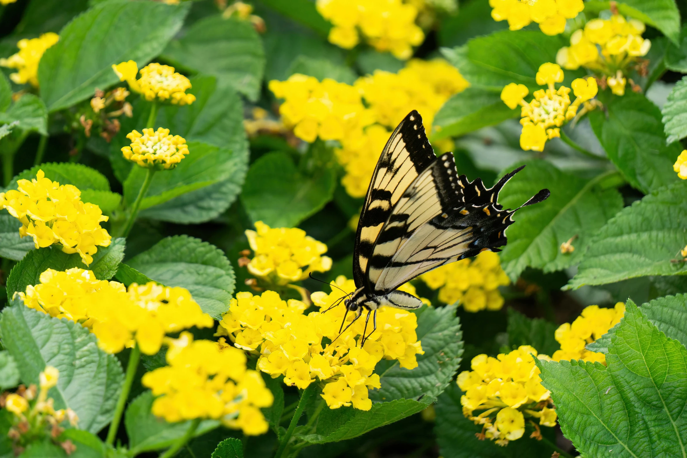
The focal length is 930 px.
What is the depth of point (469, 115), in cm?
33.8
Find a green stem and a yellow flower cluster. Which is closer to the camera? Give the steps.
Green stem: pixel (124, 394), depth: about 23.1 cm
Yellow flower cluster: pixel (308, 349), depth: about 26.3 cm
Comparison: 23.1 < 26.3
Closer to the camera: green stem
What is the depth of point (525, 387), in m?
0.276
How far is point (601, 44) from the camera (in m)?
0.312
